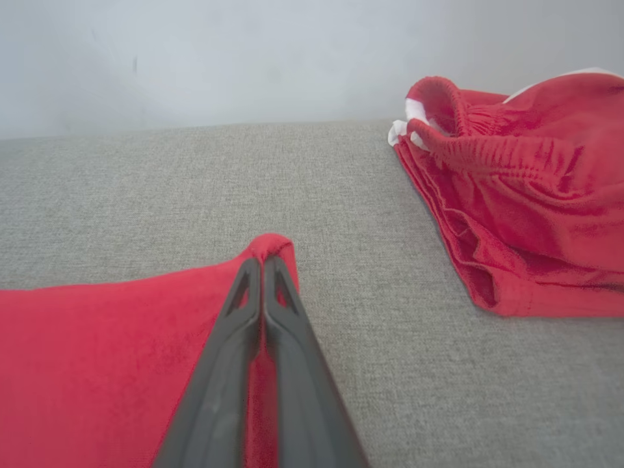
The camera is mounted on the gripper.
Which is at a greater distance from the camera, pixel (x=604, y=201) or pixel (x=356, y=115)?
=> pixel (x=356, y=115)
Tell me if pixel (x=109, y=51) is beyond 700 mm from the camera. (Y/N)
=> N
Depth reading at pixel (x=58, y=311)?
=> 129 mm
what is distance of pixel (x=204, y=30) to the camera
=> 327 mm
dist pixel (x=576, y=95) to pixel (x=604, y=201)?
=> 112 mm
